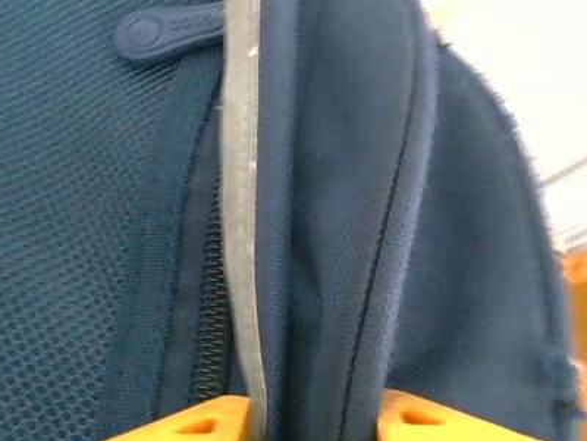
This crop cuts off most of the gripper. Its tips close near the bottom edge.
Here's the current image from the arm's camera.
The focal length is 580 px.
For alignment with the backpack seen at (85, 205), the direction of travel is left.
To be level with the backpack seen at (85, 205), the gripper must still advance 5cm.
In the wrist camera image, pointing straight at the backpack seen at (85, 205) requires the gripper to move up.
